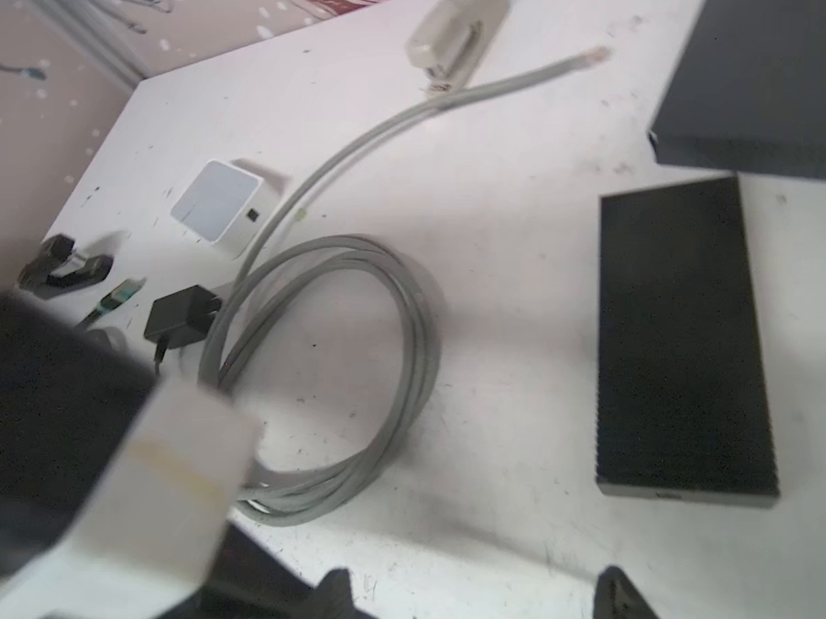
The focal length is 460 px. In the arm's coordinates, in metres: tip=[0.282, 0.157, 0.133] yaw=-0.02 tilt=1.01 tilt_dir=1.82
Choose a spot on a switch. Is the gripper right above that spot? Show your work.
Switch: at (683, 343)
Spot straight below the gripper: (585, 586)
Offset right in the picture ≈ 0.057 m
Offset up in the picture ≈ 0.086 m
Picture right, in the arm's axes = (cos(yaw), sin(yaw)) = (cos(-0.02), sin(-0.02)) = (1.000, -0.020)
Picture up, in the arm's axes = (-sin(yaw), cos(yaw)) = (0.020, 1.000)
Move = offset right × picture right + offset up × picture up = 0.057 × (1.000, -0.020) + 0.086 × (0.020, 1.000) = (0.059, 0.085) m
Goal = tip + move = (0.282, 0.157) + (0.059, 0.085) = (0.341, 0.242) m
Distance to move = √(0.059² + 0.085²) = 0.103 m
Lined up (within 0.02 m)? 0.103 ≥ 0.02, so no
